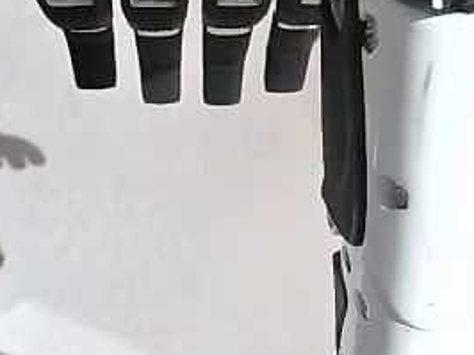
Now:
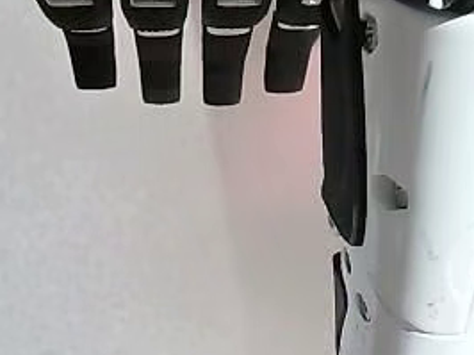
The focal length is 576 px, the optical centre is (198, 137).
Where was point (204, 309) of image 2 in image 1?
[265, 133]
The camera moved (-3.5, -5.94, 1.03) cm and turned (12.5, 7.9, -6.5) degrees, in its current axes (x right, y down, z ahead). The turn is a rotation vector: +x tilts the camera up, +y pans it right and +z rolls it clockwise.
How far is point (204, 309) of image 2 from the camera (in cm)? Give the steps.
In image 1: (265, 133)
Lens distortion: small
With the camera's turn undone = (265, 133) rotated by (-12.5, -7.9, 6.5) degrees = (179, 263)
Parallax in y = 263 - 309 = -46 px
Pixels from centre = 263 - 137 = 126 px
Depth = (focal length * move down - pixels from centre * move ahead) / parallax = (576 * (-5.94) - 126 * 1.03) / (-46) = (-3421.44 - 129.78) / (-46) = -3551.22 / (-46) = 77.2 cm
